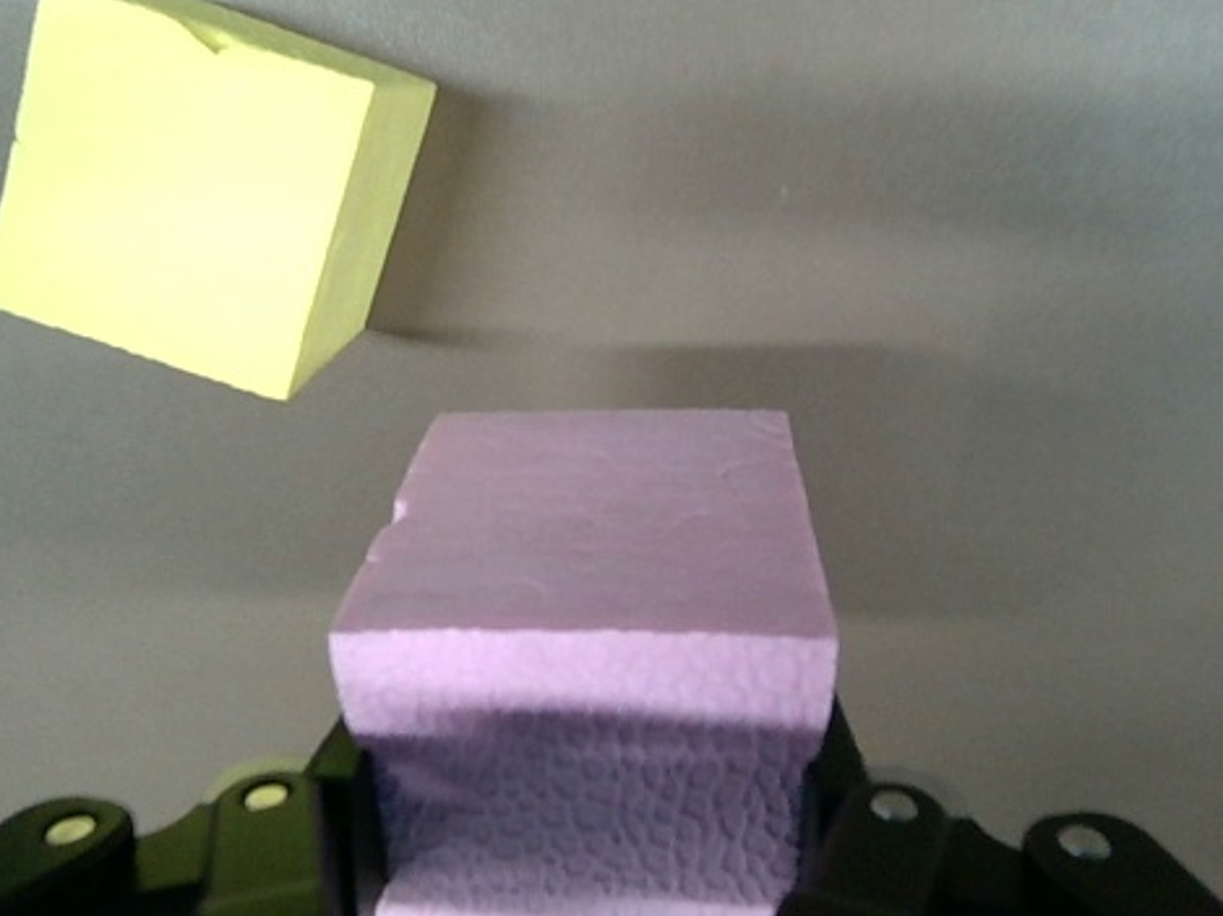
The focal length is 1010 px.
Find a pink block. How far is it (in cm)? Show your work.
Position in the image: (585, 632)
Endpoints: (340, 692), (830, 692)
Apparent span = 830 - 340 = 490 px
Actual span ≈ 5.9 cm
Depth = focal length * actual span / apparent span = 1010 * 5.9 / 490 = 12.2 cm
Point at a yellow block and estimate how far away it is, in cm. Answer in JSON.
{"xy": [215, 163], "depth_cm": 18.0}
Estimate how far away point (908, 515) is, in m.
0.27
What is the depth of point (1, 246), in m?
0.18
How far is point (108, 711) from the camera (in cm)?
27.7
